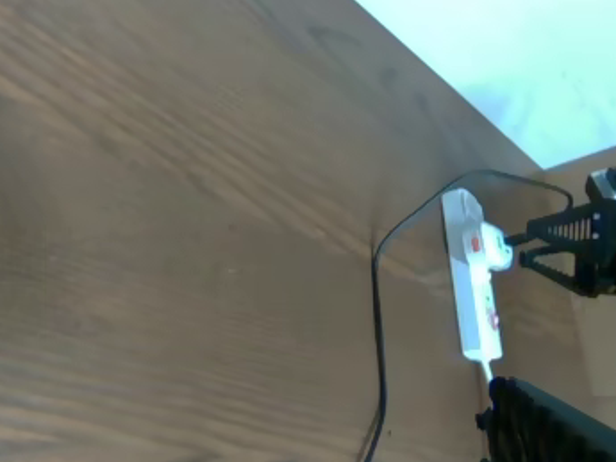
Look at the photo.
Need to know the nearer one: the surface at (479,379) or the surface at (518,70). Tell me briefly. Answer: The surface at (479,379), by the look of it.
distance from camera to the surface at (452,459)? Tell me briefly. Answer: Maybe 62.0cm.
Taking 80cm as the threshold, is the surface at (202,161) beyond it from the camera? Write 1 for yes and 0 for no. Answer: 0
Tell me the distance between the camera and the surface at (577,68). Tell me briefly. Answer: About 90.3cm from the camera.
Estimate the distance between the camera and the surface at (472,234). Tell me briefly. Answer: Maybe 72.0cm.
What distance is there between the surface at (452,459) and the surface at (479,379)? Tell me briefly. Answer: 12.5cm
